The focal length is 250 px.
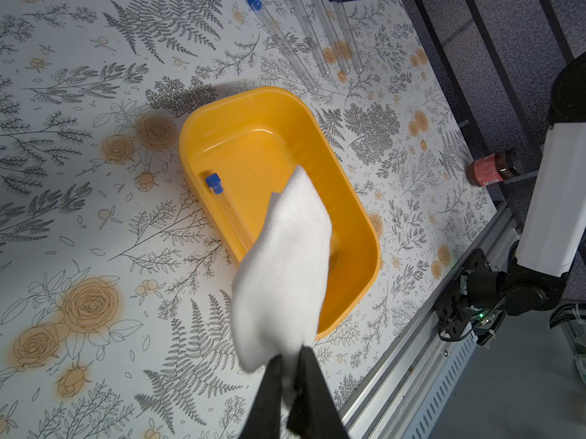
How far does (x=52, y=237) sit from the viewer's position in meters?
0.211

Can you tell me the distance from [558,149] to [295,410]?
392mm

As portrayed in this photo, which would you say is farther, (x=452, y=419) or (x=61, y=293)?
(x=452, y=419)

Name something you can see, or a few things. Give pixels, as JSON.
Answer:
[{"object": "folded white cloth", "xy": [284, 266]}]

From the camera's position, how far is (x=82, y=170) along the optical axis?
0.757 feet

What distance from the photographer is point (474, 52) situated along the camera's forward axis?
58.0 centimetres

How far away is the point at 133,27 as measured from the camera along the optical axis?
0.911 ft

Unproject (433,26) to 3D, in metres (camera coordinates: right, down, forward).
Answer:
(0.348, -0.450, 0.619)

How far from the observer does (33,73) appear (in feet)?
0.743

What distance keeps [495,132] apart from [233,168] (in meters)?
0.657

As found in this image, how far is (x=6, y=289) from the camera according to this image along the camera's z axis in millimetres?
192

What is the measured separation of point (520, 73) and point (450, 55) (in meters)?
0.154

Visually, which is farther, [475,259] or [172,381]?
[475,259]

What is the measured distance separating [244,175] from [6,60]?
9.18 inches

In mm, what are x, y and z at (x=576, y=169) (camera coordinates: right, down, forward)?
(320, -53, 284)

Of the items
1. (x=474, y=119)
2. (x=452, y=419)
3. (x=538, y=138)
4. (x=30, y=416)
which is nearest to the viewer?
(x=30, y=416)

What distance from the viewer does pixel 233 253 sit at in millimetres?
223

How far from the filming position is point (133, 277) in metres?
0.234
